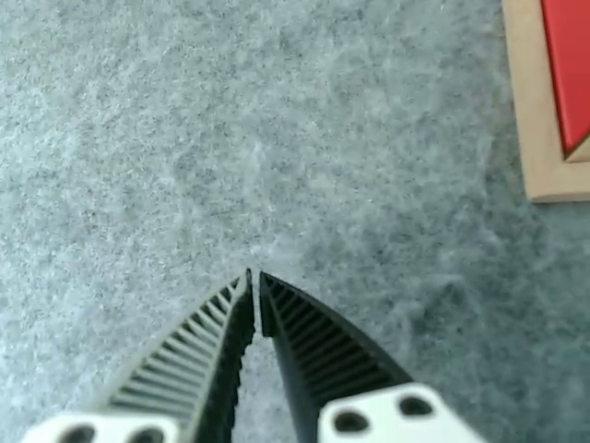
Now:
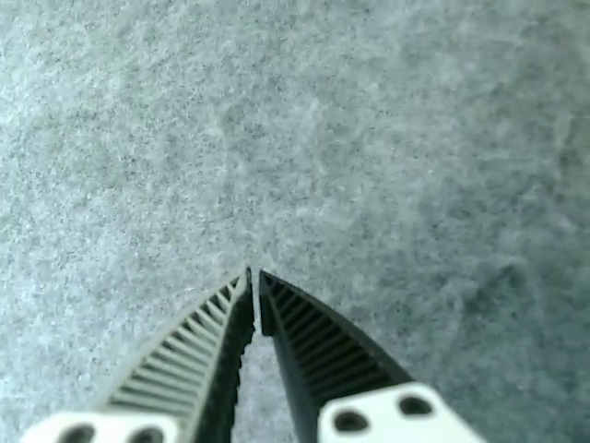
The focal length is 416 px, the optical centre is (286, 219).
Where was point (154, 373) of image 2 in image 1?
on the gripper
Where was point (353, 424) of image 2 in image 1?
on the gripper
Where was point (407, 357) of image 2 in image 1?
hidden
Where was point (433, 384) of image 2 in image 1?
hidden
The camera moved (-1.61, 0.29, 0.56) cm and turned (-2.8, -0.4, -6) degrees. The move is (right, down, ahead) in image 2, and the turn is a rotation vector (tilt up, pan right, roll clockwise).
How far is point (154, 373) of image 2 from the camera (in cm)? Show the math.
Match in image 1: it moves with the camera, so can't triangulate
Depth by eye ≈ 8.7 cm
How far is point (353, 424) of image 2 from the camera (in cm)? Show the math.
Match in image 1: it moves with the camera, so can't triangulate
Depth by eye ≈ 7.2 cm
